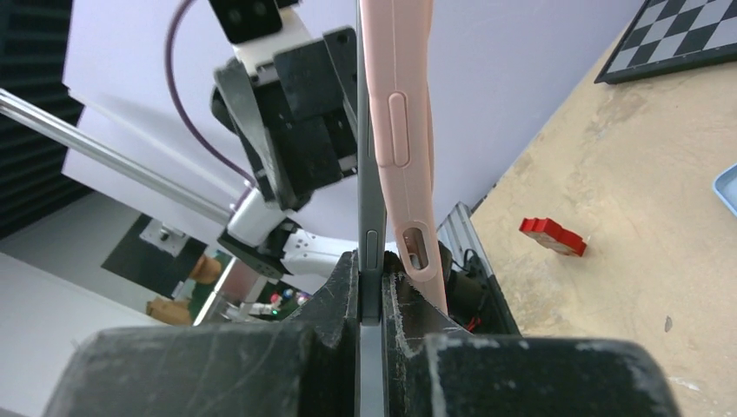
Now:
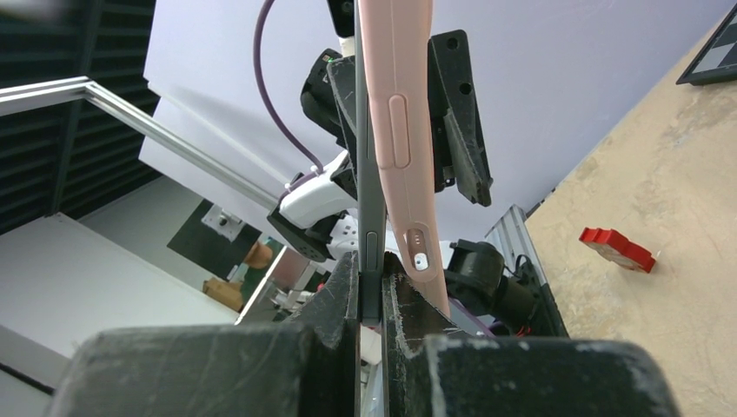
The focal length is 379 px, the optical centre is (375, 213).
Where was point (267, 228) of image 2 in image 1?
[214, 242]
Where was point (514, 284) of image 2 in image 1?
[463, 278]
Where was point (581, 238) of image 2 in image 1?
[521, 228]
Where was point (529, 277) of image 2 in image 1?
[477, 270]
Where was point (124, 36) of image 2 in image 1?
[38, 41]
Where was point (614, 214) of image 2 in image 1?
[549, 204]
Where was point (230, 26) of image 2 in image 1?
[161, 30]
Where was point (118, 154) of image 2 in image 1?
[39, 170]
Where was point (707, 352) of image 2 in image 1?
[633, 323]
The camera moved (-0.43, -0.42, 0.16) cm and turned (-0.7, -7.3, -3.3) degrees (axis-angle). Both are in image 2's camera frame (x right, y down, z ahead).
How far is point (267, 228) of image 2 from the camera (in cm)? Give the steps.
Match in image 1: (214, 242)
Lens distortion: small
With the camera's turn undone = (214, 242) rotated by (0.7, 7.3, 3.3) degrees = (267, 229)
Shift in y = 229 − 228 = 1 px, too small to triangulate
Estimated depth ≈ 111.8 cm
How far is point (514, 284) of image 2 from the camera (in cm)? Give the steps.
Match in image 1: (463, 278)
Lens distortion: small
With the camera's turn undone = (463, 278) rotated by (0.7, 7.3, 3.3) degrees = (511, 282)
Shift in x = 511 − 514 = -3 px, too small to triangulate
Estimated depth ≈ 54.1 cm
